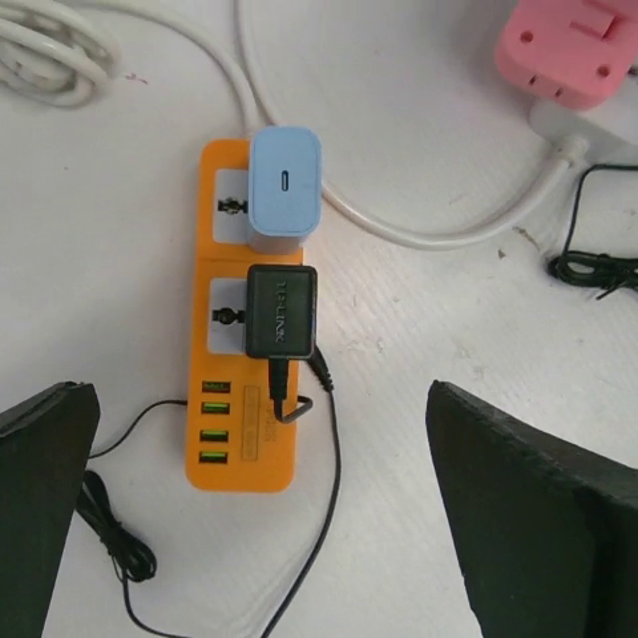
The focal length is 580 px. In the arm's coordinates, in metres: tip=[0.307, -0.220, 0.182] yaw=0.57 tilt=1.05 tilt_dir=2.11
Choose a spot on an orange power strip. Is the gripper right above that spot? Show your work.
Orange power strip: at (247, 439)
Where the gripper would land: (247, 410)
Error right in the image ~ 0.000 m
Error up in the image ~ -0.012 m
Image right, in the arm's axes = (cos(yaw), sin(yaw)) = (cos(0.57), sin(0.57)) = (0.842, 0.540)
Image up, in the arm's axes = (-sin(yaw), cos(yaw)) = (-0.540, 0.842)
Move = error right * image right + error up * image up = 0.000 * (0.842, 0.540) + (-0.012) * (-0.540, 0.842) = (0.006, -0.010) m
Goal = tip + move = (0.307, -0.220) + (0.006, -0.010) = (0.313, -0.230) m
Distance to move = sqrt(0.006**2 + (-0.010)**2) = 0.012 m
Lined up (within 0.02 m)? 0.012 < 0.02, so yes
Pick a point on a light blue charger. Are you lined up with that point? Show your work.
Light blue charger: at (283, 186)
Where the gripper would land: (247, 410)
Error right in the image ~ 0.012 m
Error up in the image ~ 0.084 m
Image right, in the arm's axes = (cos(yaw), sin(yaw)) = (cos(0.57), sin(0.57)) = (0.842, 0.540)
Image up, in the arm's axes = (-sin(yaw), cos(yaw)) = (-0.540, 0.842)
Move = error right * image right + error up * image up = 0.012 * (0.842, 0.540) + 0.084 * (-0.540, 0.842) = (-0.035, 0.077) m
Goal = tip + move = (0.307, -0.220) + (-0.035, 0.077) = (0.272, -0.143) m
Distance to move = sqrt((-0.035)**2 + 0.077**2) = 0.085 m
Lined up (within 0.02 m)? 0.085 >= 0.02, so no
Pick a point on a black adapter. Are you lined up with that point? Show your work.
Black adapter: at (281, 309)
Where the gripper would land: (247, 410)
Error right in the image ~ 0.011 m
Error up in the image ~ 0.036 m
Image right, in the arm's axes = (cos(yaw), sin(yaw)) = (cos(0.57), sin(0.57)) = (0.842, 0.540)
Image up, in the arm's axes = (-sin(yaw), cos(yaw)) = (-0.540, 0.842)
Move = error right * image right + error up * image up = 0.011 * (0.842, 0.540) + 0.036 * (-0.540, 0.842) = (-0.010, 0.036) m
Goal = tip + move = (0.307, -0.220) + (-0.010, 0.036) = (0.297, -0.184) m
Distance to move = sqrt((-0.010)**2 + 0.036**2) = 0.037 m
Lined up (within 0.02 m)? 0.037 >= 0.02, so no
